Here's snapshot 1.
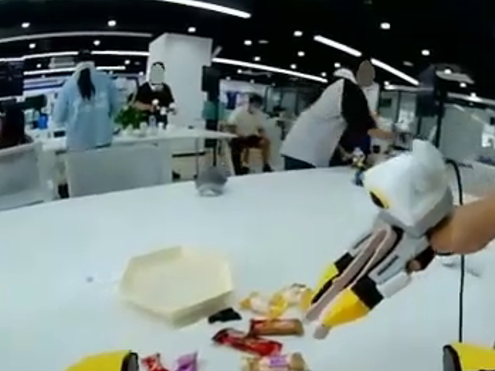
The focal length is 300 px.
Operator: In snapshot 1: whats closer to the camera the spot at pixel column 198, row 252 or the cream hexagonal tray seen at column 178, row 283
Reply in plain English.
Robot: Out of the spot at pixel column 198, row 252 and the cream hexagonal tray seen at column 178, row 283, closest to the camera is the cream hexagonal tray seen at column 178, row 283.
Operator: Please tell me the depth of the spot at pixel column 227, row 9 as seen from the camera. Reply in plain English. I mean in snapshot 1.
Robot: The spot at pixel column 227, row 9 lies at roughly 3.99 m from the camera.
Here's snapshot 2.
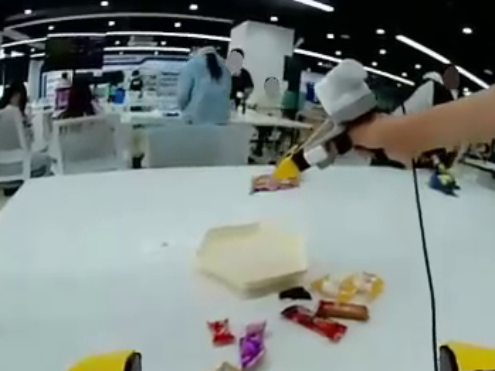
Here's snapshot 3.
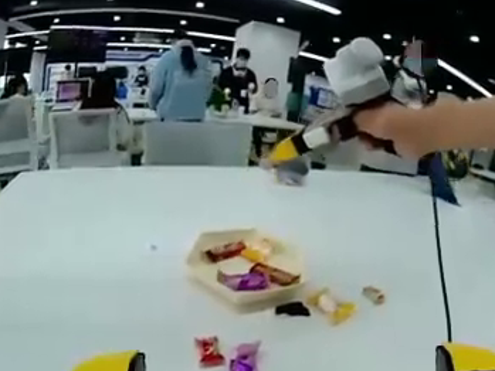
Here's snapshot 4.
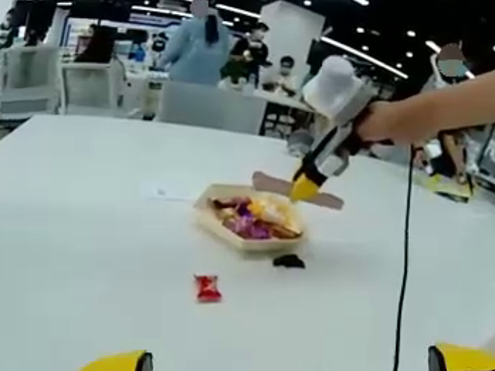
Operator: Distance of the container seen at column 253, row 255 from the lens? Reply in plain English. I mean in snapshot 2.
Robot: Looking through the camera, the container seen at column 253, row 255 is about 0.57 m away.
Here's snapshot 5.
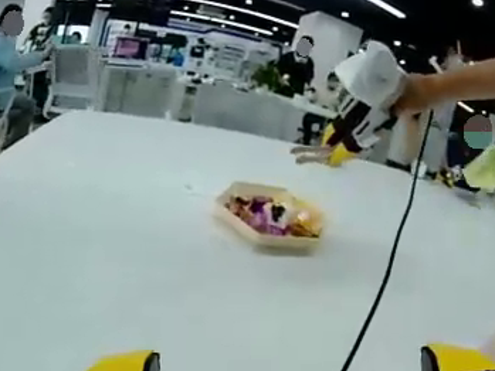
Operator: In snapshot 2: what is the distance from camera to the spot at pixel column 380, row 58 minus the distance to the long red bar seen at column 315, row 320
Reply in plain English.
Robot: The spot at pixel column 380, row 58 sits deeper in the scene than the long red bar seen at column 315, row 320, by 4.91 m.
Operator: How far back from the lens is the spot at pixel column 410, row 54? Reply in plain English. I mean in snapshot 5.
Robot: As far as I can tell, the spot at pixel column 410, row 54 is 4.62 m from the camera.
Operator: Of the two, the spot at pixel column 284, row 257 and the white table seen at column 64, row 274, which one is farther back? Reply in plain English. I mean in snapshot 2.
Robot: For the spot at pixel column 284, row 257 versus the white table seen at column 64, row 274, the deeper object is the spot at pixel column 284, row 257.
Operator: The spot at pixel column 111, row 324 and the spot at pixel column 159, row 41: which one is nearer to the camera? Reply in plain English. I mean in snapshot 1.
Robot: Of the spot at pixel column 111, row 324 and the spot at pixel column 159, row 41, the camera is closer to the spot at pixel column 111, row 324.
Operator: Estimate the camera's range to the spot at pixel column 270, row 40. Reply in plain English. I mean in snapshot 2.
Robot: The camera sees the spot at pixel column 270, row 40 at a depth of 5.40 m.
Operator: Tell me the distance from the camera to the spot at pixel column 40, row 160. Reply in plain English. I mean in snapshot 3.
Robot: From the lens, the spot at pixel column 40, row 160 is about 1.80 m away.
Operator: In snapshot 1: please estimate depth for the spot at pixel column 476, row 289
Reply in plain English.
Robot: The distance from the camera to the spot at pixel column 476, row 289 is 0.50 m.
